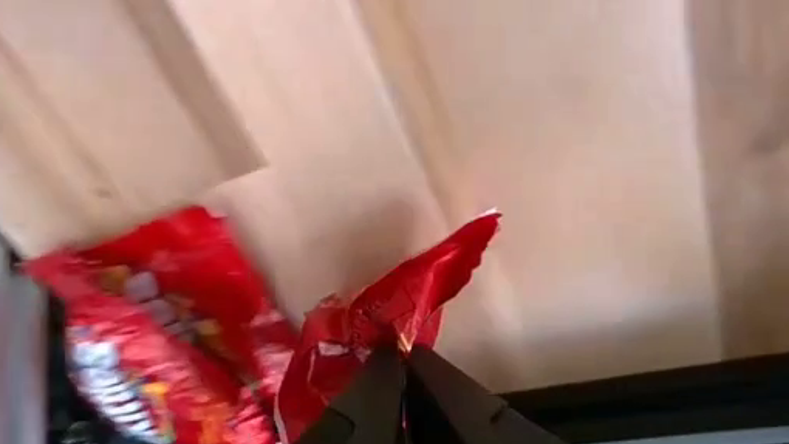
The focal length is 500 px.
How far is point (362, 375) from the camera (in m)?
0.087
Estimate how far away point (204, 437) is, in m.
0.159
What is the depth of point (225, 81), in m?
0.108
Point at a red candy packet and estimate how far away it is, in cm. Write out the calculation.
Location: (180, 330)
Opposite edges: (78, 387), (272, 303)
Apparent size = √((272 - 78)² + (387 - 303)²) = 211 px
True size ≈ 6.4 cm
Depth = focal length × true size / apparent size = 500 × 6.4 / 211 = 15.2 cm
